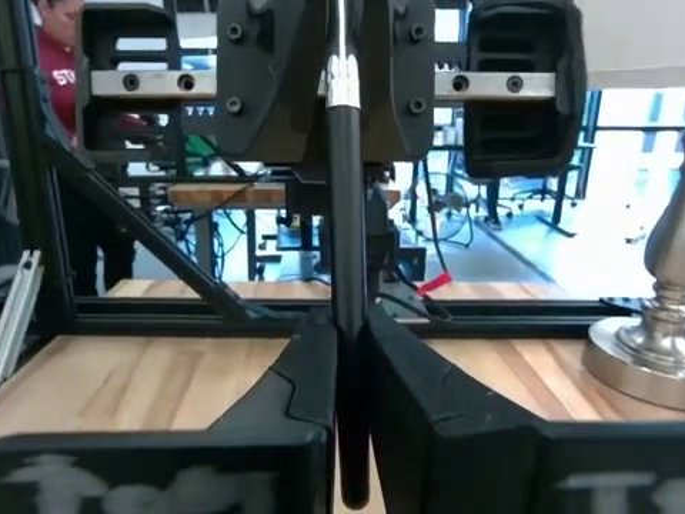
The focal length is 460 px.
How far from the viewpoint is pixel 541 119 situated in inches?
7.26

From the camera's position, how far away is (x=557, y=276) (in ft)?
10.219

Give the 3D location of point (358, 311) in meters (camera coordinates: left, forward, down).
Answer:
(-0.003, 0.098, 0.011)

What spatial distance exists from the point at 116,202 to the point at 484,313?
1.482 ft

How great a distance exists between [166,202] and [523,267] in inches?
101.29

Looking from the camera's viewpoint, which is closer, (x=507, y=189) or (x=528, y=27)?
(x=528, y=27)

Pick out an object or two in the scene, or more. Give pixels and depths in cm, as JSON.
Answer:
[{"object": "thin makeup brush", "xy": [343, 186], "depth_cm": 9.9}]

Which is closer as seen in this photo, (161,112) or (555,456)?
(555,456)

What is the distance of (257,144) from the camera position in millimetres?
142

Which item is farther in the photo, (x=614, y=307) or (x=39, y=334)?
(x=614, y=307)

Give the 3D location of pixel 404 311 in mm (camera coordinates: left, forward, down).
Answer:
(-73, 564, 65)

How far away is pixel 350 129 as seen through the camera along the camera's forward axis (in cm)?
10.0

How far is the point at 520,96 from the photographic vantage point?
0.570 feet

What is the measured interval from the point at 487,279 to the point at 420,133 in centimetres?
309.2

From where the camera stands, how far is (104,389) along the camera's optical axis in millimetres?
434

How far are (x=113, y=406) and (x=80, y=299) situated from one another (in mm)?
223

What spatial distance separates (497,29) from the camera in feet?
0.595

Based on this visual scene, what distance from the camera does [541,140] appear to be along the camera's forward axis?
18.3cm
